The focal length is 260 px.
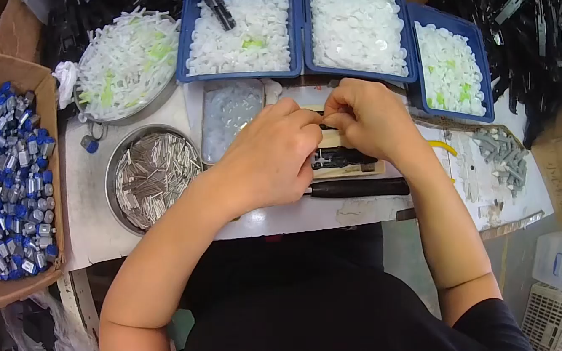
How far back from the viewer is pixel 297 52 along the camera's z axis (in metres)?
0.28

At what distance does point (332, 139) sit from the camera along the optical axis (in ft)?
0.99

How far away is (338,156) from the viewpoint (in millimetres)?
302

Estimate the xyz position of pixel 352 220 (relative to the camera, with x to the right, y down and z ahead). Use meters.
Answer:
(0.090, 0.056, 0.314)

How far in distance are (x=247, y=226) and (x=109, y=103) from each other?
245 mm

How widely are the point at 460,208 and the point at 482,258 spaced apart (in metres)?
0.09

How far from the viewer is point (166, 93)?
301mm

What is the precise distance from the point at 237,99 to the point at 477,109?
1.127 ft

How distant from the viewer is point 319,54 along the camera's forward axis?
0.906 feet

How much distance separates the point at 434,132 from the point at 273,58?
0.25 metres

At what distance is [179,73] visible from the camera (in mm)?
267

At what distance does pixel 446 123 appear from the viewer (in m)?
0.31

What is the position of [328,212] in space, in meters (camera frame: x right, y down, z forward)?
(0.059, 0.045, 0.313)

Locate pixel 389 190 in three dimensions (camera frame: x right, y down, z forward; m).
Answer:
(0.140, 0.018, 0.315)

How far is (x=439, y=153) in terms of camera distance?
32.7cm

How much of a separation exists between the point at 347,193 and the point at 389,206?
0.207 feet

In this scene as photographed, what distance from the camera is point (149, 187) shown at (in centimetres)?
30.0
